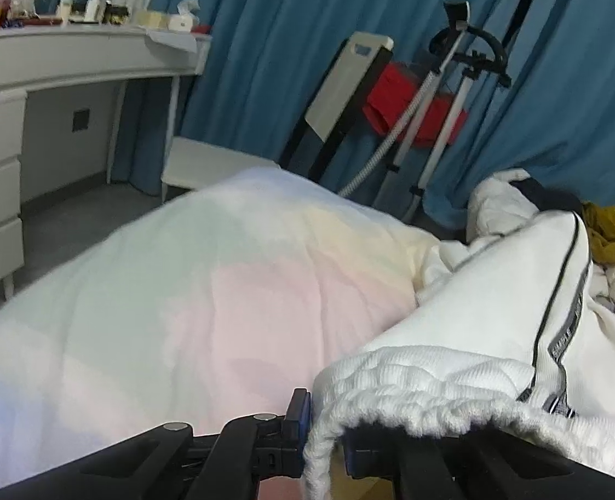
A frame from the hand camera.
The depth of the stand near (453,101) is 3.9 ft.
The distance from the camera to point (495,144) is 4.6 ft.
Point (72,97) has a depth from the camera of 4.6 ft.
